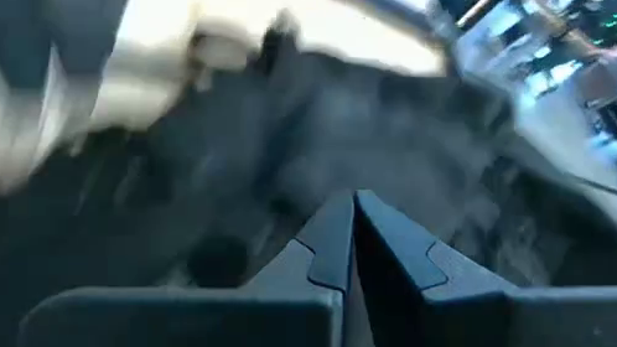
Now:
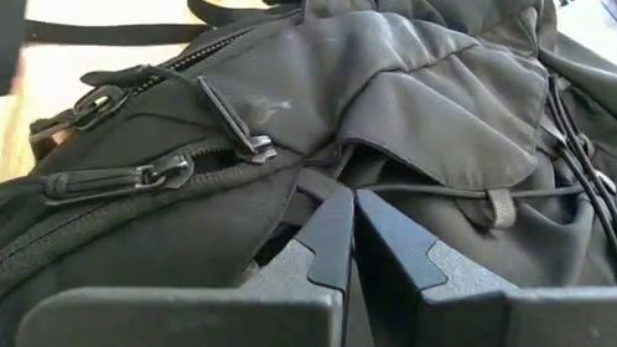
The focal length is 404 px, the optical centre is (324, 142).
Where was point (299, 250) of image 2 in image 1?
on the gripper
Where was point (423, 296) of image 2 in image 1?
on the gripper
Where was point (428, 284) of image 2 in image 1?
on the gripper
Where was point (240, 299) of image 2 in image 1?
on the gripper
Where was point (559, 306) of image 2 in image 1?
on the gripper
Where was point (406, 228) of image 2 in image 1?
on the gripper
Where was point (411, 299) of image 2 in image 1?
on the gripper
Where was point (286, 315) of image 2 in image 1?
on the gripper
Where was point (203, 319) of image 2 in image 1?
on the gripper
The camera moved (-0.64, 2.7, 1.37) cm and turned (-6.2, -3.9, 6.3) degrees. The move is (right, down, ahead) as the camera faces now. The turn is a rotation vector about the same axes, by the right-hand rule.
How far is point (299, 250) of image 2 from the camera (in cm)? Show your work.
Match in image 1: it moves with the camera, so can't triangulate
Depth by eye ≈ 7.0 cm
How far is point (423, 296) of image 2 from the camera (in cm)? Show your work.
Match in image 1: it moves with the camera, so can't triangulate
Depth by eye ≈ 5.7 cm
